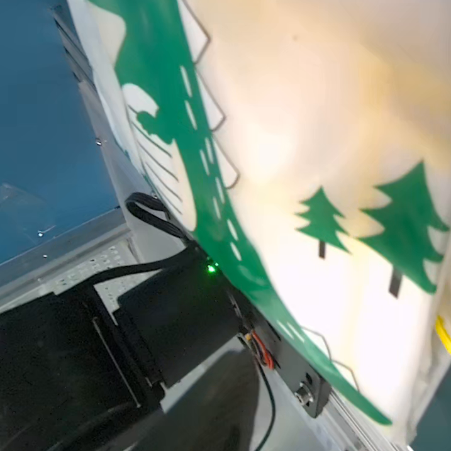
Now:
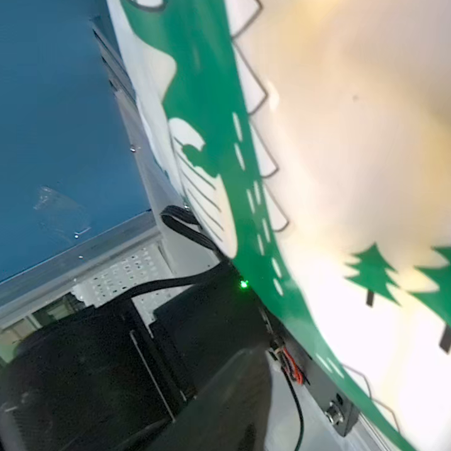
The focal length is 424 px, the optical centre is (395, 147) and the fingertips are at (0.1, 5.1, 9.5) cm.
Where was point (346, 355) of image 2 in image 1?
[302, 314]
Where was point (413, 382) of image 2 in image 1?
[368, 334]
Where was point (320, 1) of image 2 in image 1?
out of view
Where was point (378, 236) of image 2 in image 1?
[323, 179]
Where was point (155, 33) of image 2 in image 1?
out of view
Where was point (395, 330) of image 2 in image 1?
[347, 280]
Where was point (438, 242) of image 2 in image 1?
[379, 180]
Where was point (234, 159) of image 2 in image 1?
[186, 118]
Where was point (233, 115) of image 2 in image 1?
[181, 68]
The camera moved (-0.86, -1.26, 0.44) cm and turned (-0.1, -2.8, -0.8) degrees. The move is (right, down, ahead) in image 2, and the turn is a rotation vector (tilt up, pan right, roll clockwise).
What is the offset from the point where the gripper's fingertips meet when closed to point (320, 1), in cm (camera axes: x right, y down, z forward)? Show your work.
Same point in image 1: out of view, so can't triangulate
Depth by eye: about 7.6 cm
Right of the camera: about -1.4 cm
Down from the camera: about -2.4 cm
Offset = (right, down, depth) - fingertips = (-1.4, -2.4, 7.6) - (0.1, 5.1, 9.5) = (-1.5, -7.5, -1.9) cm
Between the fingers? no
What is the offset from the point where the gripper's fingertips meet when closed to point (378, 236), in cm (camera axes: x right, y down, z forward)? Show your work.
Same point in image 1: (323, 179)
Lens distortion: small
Corrected for the turn = (323, 179) rotated by (0.1, 2.8, 0.8) degrees = (344, 177)
Parallax in y = 177 - 236 = -59 px
Pixels from centre = 177 - 147 = 30 px
Depth = (focal length * move down - pixels from centre * move ahead) / parallax = (424 * (-1.26) - 30 * 0.44) / (-59) = (-534.24 - 13.2) / (-59) = -547.44 / (-59) = 9.3 cm
Right of the camera = (x - centre x) * depth / focal length = (378 - 395) * 9.3 / 424 = -0.4 cm
Down from the camera = (y - centre y) * depth / focal length = (236 - 147) * 9.3 / 424 = 2.0 cm
Offset = (right, down, depth) - fingertips = (-0.4, 2.0, 9.3) - (0.1, 5.1, 9.5) = (-0.5, -3.1, -0.2) cm
Between the fingers? no
